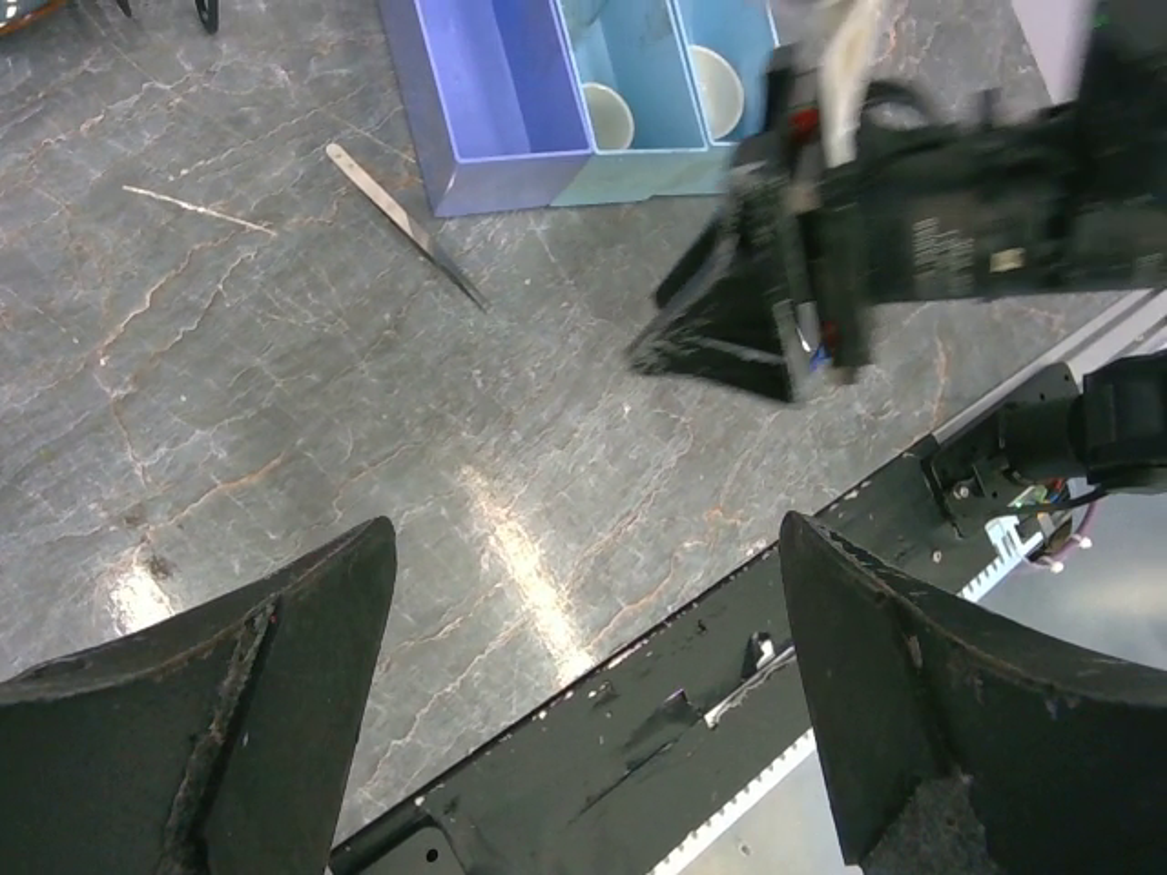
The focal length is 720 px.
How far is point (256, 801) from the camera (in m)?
0.09
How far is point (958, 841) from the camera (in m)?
0.08
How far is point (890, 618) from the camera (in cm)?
9.2
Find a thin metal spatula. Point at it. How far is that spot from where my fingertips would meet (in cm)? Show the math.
Where the fingertips would meet: at (585, 529), depth ≈ 14.9 cm
Thin metal spatula: at (341, 159), depth ≈ 38.7 cm
Forward = object depth - fingertip depth = 38.7 - 14.9 = 23.8 cm
Right of the fingertips ≈ -13.6 cm
Down from the fingertips ≈ -17.2 cm
Distance = √(forward² + right² + down²) = √(23.8² + (-13.6)² + (-17.2)²) = 32.4 cm
